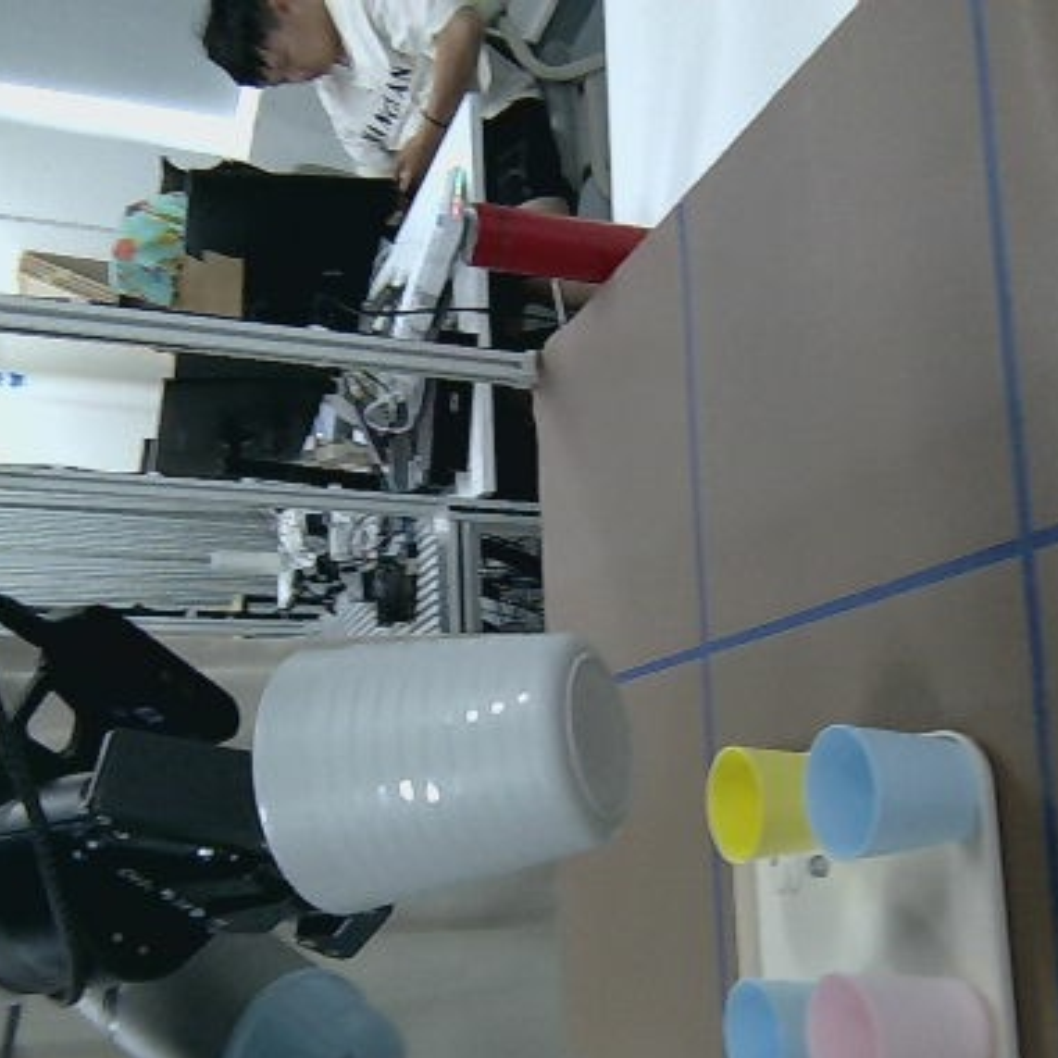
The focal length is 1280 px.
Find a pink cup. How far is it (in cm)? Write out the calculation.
Pixel: (895, 1039)
Edge pixels: (809, 1042), (992, 1042)
Span in pixels = 992 − 809 = 183 px
True span ≈ 10.1 cm
Depth = focal length × true span / span in pixels = 1280 × 10.1 / 183 = 70.6 cm
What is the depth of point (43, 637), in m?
0.501
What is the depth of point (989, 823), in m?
0.720
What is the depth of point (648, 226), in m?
1.437
